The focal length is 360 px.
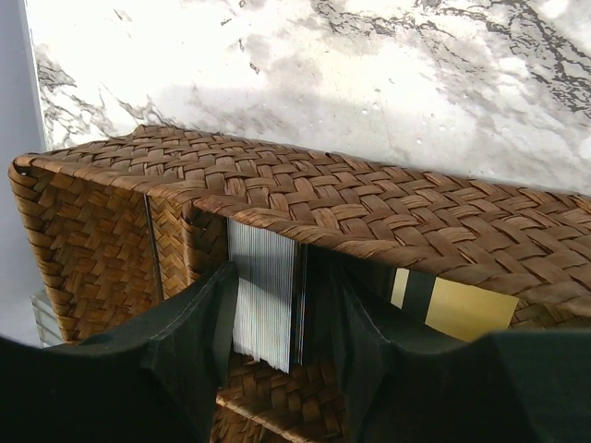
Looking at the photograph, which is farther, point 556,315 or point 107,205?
point 107,205

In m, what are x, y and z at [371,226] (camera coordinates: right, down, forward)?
(0.021, 0.000, 0.107)

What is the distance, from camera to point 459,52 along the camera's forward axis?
13.7cm

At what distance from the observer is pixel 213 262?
5.79 inches

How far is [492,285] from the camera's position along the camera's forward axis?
0.08 metres

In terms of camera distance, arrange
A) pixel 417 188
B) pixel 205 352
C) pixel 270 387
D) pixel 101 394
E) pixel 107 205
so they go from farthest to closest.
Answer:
pixel 107 205, pixel 270 387, pixel 417 188, pixel 205 352, pixel 101 394

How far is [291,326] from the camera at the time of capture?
15.1 cm

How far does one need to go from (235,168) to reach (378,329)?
0.09m

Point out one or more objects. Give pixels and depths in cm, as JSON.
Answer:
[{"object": "tan-gold card", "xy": [462, 311], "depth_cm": 17.1}]

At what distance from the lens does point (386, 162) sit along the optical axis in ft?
0.55

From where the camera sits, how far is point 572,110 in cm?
12.9

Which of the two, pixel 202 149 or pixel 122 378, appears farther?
pixel 202 149

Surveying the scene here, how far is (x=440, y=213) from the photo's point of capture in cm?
11.6

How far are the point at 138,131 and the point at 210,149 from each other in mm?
66

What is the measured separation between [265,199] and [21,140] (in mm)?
300

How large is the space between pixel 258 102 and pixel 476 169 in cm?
10.8

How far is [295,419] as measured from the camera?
0.15 metres

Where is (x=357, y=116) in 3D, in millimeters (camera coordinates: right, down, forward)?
(27, -50, 165)
